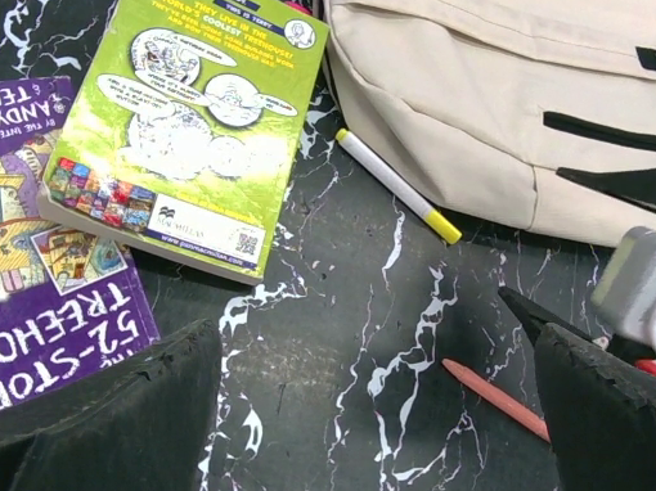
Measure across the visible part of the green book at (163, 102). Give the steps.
Actual span ≈ 12.9 cm
Endpoints: (85, 77), (295, 146)
Span in the image = √((295 - 85)² + (146 - 77)²) = 221 px
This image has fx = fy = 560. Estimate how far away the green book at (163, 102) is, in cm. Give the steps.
Distance = focal length · actual span / span in the image = 560 · 12.9 / 221 = 32.7 cm
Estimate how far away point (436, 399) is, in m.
0.40
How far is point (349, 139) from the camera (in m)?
0.42
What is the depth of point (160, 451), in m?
0.11
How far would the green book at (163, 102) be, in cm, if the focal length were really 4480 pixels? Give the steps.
Distance = focal length · actual span / span in the image = 4480 · 12.9 / 221 = 261.5 cm
